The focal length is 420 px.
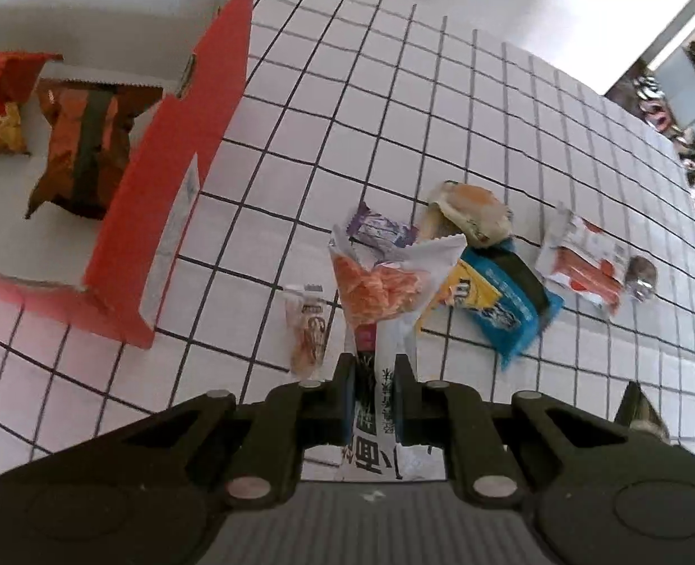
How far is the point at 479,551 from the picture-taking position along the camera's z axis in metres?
0.043

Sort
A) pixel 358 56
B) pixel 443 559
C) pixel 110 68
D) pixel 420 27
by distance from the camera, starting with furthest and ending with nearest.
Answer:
pixel 420 27, pixel 358 56, pixel 110 68, pixel 443 559

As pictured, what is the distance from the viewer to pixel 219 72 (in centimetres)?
20.3

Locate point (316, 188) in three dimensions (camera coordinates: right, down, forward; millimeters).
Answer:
(-21, -62, 271)

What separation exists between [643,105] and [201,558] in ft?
8.838

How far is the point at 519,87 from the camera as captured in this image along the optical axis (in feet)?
1.222

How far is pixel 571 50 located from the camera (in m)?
0.915

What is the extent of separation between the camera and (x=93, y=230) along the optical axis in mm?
221

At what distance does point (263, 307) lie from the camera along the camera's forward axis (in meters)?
0.236

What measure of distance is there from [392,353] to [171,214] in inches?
5.48

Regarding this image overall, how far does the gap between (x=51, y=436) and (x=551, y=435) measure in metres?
0.237

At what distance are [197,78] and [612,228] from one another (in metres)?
0.361

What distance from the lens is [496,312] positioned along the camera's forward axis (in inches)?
9.60

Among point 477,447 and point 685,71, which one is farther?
point 685,71

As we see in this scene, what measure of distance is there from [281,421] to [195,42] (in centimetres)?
26.3

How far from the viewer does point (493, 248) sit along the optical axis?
257mm

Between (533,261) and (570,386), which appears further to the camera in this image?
(533,261)

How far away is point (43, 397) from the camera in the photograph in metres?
0.184

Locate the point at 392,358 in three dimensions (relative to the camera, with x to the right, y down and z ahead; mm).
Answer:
(13, 23, 124)

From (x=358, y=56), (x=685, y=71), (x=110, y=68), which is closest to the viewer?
(x=110, y=68)

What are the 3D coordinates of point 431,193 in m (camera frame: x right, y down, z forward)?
(0.059, -0.063, 0.289)

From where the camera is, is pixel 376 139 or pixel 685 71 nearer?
pixel 376 139

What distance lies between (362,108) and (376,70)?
0.052 metres
